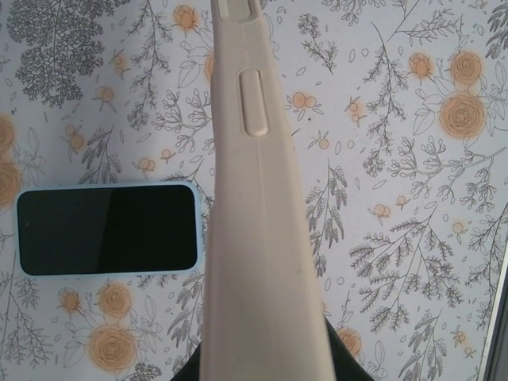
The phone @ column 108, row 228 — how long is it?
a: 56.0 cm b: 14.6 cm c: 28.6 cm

b

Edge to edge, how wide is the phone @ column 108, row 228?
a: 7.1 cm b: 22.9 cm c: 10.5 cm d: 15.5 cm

a

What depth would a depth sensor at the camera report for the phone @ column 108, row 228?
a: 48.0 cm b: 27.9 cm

b

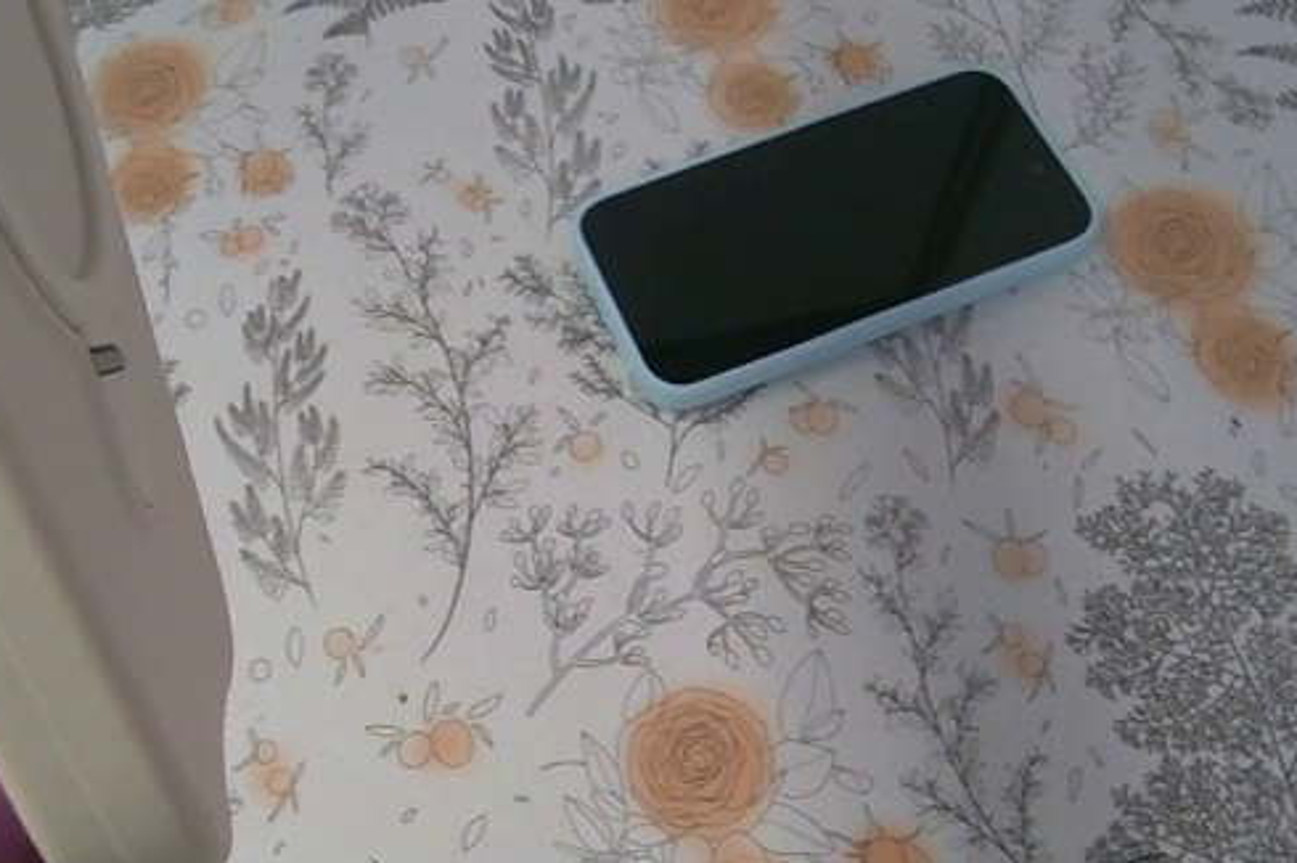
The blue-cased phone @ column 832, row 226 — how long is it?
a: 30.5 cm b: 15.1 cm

b

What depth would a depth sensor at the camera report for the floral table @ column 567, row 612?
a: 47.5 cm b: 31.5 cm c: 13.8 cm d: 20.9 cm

b

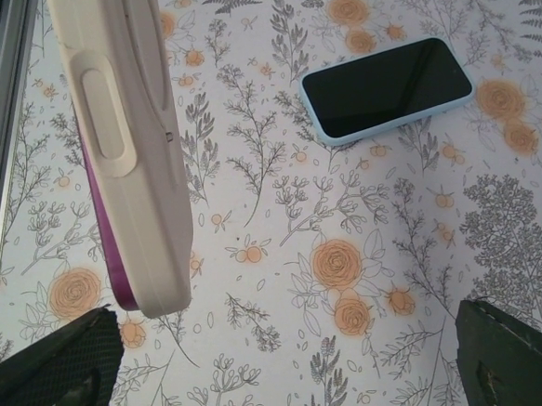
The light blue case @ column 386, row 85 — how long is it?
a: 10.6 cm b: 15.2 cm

b

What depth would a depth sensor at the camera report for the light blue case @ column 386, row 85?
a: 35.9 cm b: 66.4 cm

a

